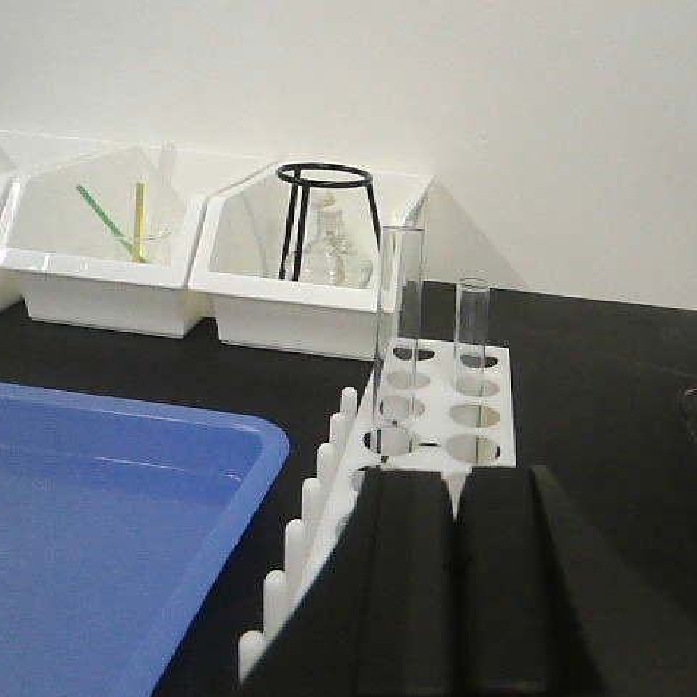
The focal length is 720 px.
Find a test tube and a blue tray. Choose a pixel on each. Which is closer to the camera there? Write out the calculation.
Test tube: pixel (471, 288), depth: about 33.9 cm
Blue tray: pixel (123, 500), depth: about 39.7 cm
Compare the depths: 33.9 < 39.7
Closer to the camera: test tube
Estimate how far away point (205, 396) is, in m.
0.51
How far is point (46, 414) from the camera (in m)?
0.43
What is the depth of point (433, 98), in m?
0.70
